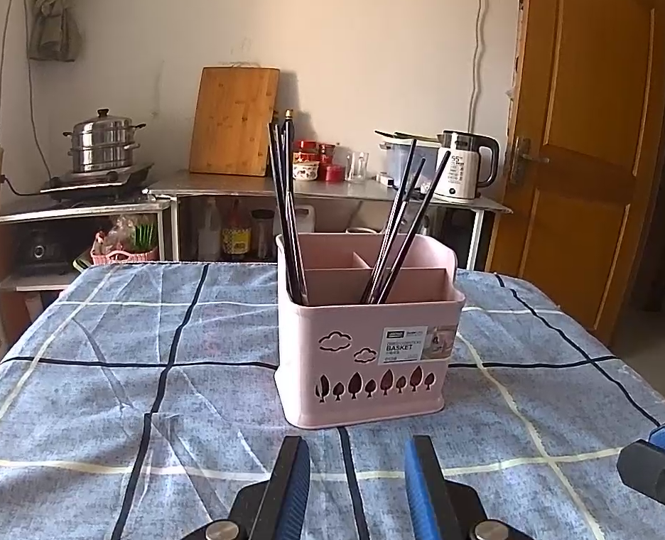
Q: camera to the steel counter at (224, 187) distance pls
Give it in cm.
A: It's 137.9 centimeters away.
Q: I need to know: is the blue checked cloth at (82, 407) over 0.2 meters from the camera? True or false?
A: true
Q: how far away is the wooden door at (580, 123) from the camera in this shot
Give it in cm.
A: Around 143.8 centimeters.
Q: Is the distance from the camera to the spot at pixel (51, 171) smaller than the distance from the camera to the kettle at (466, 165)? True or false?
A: false
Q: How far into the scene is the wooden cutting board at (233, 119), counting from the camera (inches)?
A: Roughly 63.5 inches.
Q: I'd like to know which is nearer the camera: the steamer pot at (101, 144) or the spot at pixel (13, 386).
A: the spot at pixel (13, 386)
